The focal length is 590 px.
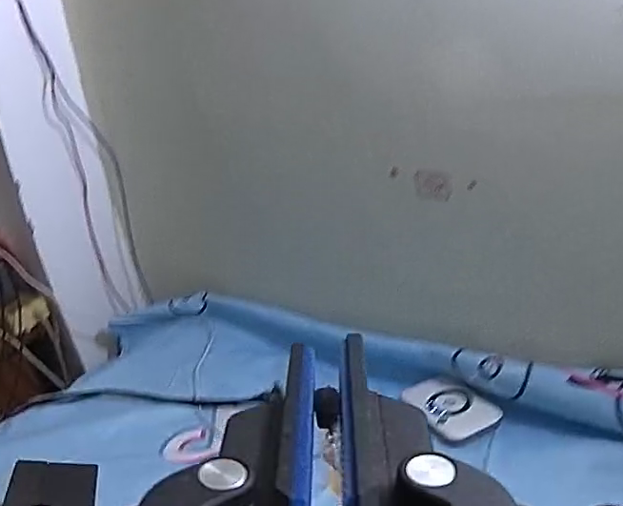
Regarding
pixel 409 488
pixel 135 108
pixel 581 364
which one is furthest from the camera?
pixel 135 108

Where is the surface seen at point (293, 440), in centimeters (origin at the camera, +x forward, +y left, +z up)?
(8.8, 0.3, -2.9)

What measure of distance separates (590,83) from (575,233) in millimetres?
118

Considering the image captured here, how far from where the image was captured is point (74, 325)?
33.36 inches

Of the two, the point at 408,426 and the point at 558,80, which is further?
the point at 558,80

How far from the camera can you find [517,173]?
1.421 ft

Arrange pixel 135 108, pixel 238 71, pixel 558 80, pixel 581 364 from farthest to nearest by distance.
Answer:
1. pixel 135 108
2. pixel 238 71
3. pixel 581 364
4. pixel 558 80

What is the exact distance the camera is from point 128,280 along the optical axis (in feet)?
2.972

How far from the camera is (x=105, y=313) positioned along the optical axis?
0.881m

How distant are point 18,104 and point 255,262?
16.43 inches

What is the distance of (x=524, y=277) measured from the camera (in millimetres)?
467

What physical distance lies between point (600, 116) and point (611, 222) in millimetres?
81

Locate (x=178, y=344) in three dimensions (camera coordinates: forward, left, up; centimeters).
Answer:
(73.8, 17.1, -11.9)

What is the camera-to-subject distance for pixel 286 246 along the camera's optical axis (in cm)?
64.8

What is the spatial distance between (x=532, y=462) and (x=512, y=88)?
297 mm

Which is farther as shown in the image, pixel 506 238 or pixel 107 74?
pixel 107 74

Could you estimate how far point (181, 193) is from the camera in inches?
29.30

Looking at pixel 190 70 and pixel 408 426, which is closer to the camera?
pixel 408 426

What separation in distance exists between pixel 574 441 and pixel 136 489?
1.282ft

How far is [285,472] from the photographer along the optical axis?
0.081 m

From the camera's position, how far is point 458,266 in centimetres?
50.8

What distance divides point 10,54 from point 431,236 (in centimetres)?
62.9

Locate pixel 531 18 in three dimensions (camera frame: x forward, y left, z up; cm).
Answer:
(37.2, -15.7, 16.6)
